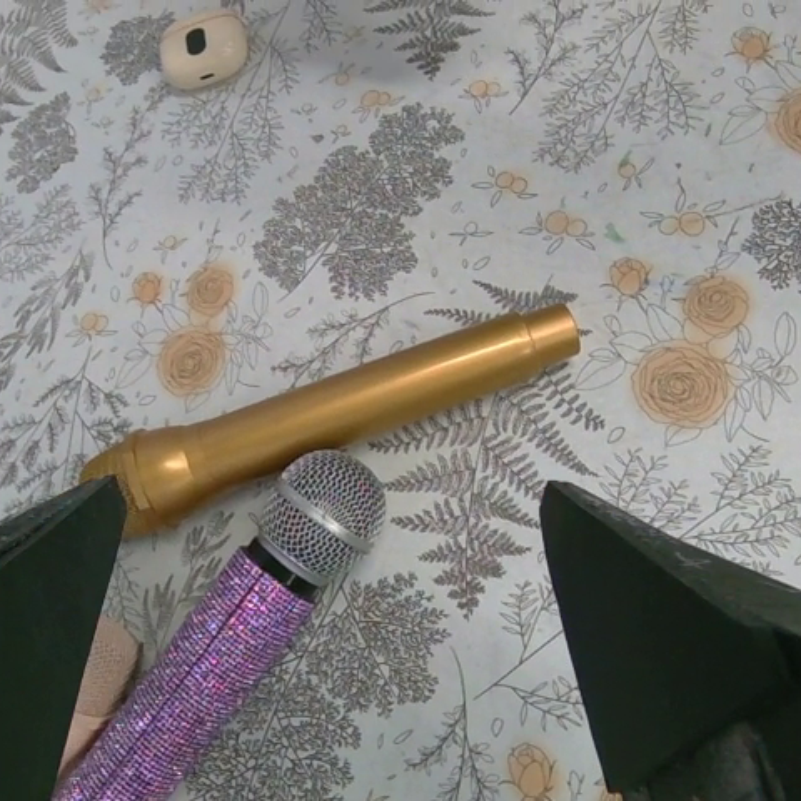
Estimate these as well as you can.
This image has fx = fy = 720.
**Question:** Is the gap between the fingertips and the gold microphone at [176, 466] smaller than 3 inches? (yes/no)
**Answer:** no

